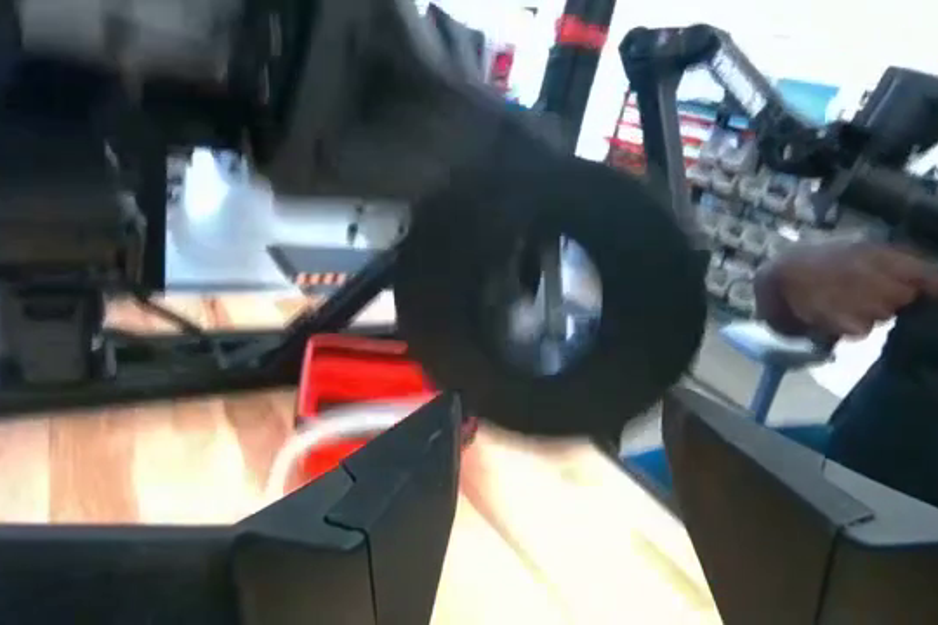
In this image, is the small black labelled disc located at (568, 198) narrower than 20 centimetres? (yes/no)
yes
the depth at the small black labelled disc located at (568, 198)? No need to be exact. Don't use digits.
twelve centimetres
